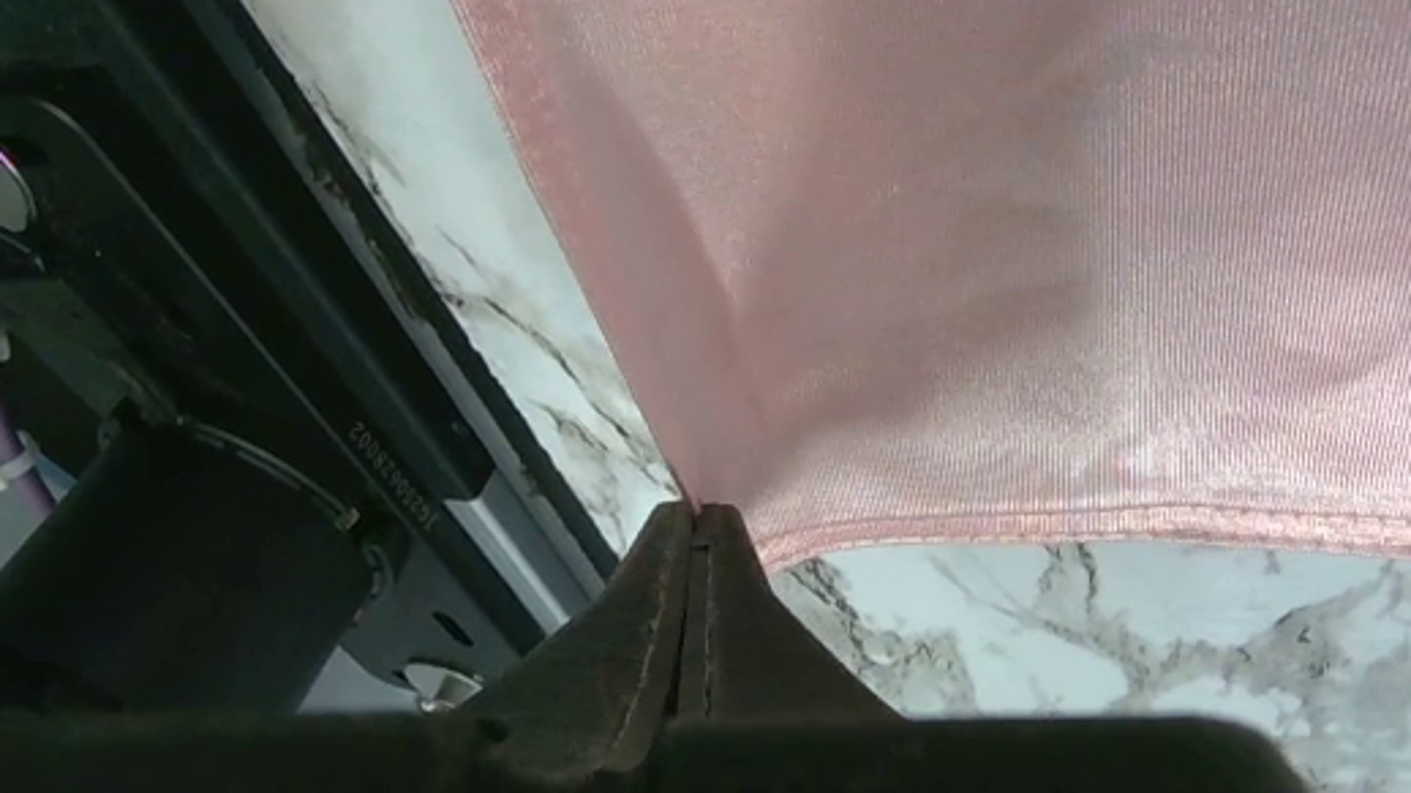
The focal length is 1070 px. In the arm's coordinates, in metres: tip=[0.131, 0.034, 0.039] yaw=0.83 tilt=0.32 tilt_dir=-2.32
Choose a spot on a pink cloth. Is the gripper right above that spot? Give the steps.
Pink cloth: pixel (1058, 132)
Going straight down, the gripper lands at: (747, 408)
Offset right in the picture ≈ 0.034 m
Offset up in the picture ≈ 0.056 m
Picture right, in the arm's axes = (cos(yaw), sin(yaw)) = (cos(0.83), sin(0.83)) = (0.675, 0.738)
Picture up, in the arm's axes = (-sin(yaw), cos(yaw)) = (-0.738, 0.675)
Move = offset right · picture right + offset up · picture up = 0.034 · (0.675, 0.738) + 0.056 · (-0.738, 0.675) = (-0.018, 0.063) m
Goal = tip + move = (0.131, 0.034) + (-0.018, 0.063) = (0.113, 0.097) m
Distance to move = √((-0.018)² + 0.063²) = 0.066 m
Lined up (within 0.02 m)? 0.066 ≥ 0.02, so no
